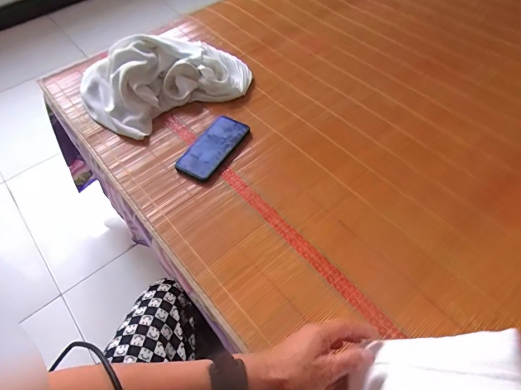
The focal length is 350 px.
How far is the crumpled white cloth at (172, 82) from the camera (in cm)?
77.7
